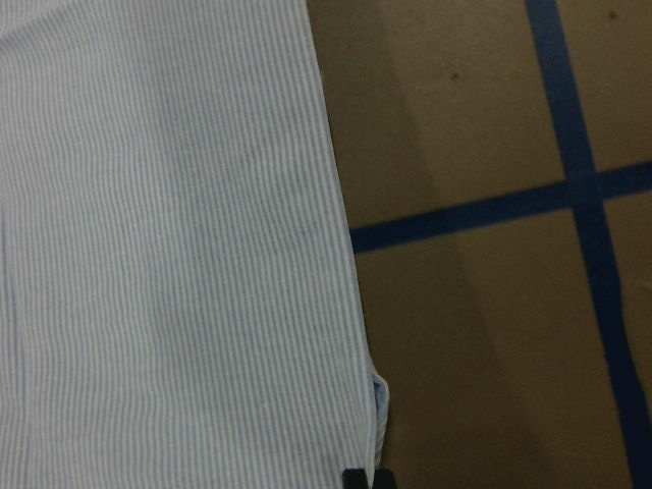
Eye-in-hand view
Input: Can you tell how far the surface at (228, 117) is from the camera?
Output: Somewhere near 195 mm.
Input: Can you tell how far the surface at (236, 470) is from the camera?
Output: Somewhere near 197 mm.
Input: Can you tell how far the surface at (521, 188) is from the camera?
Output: Somewhere near 171 mm.
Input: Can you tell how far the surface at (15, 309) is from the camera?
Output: Somewhere near 220 mm.
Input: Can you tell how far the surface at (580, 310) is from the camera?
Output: Somewhere near 168 mm.
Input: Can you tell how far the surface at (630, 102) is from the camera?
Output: Somewhere near 163 mm.
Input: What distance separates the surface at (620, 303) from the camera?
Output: It's roughly 164 mm from the lens.
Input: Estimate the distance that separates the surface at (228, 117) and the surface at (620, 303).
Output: They're about 164 mm apart.
